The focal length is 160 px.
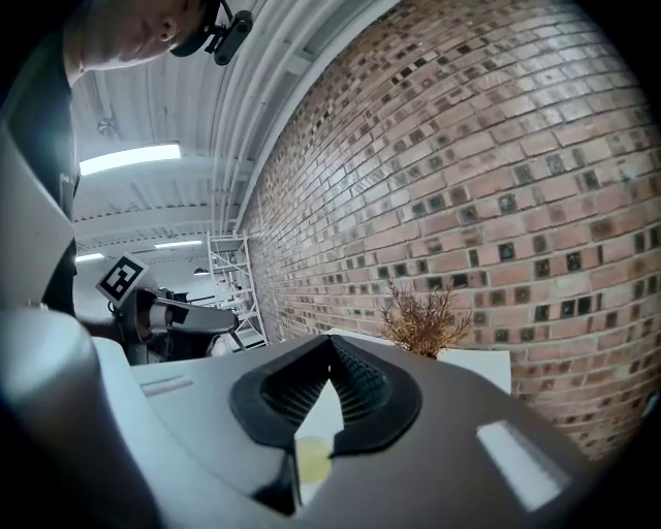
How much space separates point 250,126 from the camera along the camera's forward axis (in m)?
1.08

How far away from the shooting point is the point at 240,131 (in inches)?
43.61

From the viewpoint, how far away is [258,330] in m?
2.63

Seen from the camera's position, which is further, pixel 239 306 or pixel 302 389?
pixel 239 306

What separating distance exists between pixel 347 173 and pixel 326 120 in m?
0.40

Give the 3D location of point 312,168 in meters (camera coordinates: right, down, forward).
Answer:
(-0.114, -0.548, 0.856)

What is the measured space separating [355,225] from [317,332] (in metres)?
0.77

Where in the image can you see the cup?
(309, 462)

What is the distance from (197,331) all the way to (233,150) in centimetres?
194.6

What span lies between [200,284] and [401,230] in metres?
5.73

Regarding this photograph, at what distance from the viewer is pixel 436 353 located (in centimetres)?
29.8

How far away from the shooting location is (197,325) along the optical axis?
141 millimetres

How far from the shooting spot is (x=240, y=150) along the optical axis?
140.8 centimetres

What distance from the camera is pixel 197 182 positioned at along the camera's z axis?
2.08 metres

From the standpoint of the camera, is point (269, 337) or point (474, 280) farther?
point (269, 337)

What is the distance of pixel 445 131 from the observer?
33.0 centimetres

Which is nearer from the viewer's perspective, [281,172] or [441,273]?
[441,273]

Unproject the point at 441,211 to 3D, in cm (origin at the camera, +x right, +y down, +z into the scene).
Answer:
(33.0, -14.7, 40.1)
